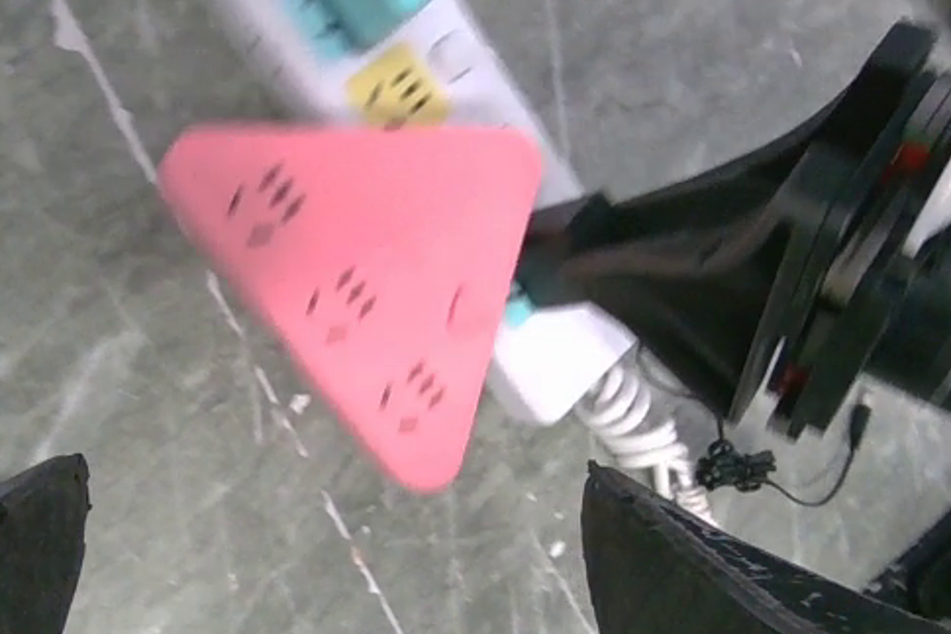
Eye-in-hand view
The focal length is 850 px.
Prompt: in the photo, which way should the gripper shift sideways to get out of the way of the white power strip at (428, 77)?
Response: Left

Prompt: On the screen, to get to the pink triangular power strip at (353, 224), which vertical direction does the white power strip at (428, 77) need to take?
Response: Down

